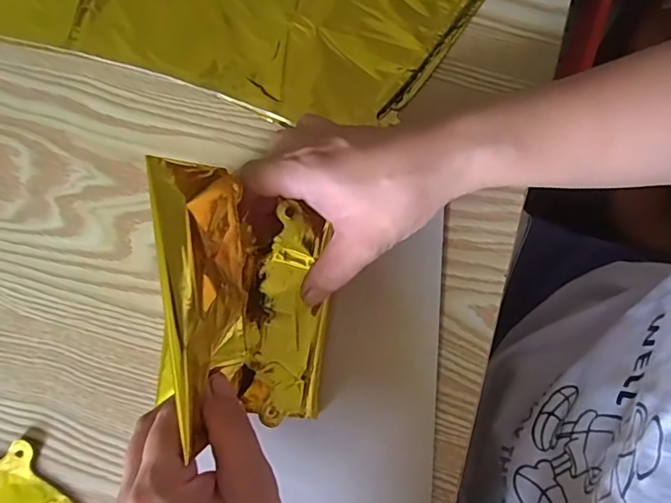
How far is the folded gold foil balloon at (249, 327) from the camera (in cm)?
28.0
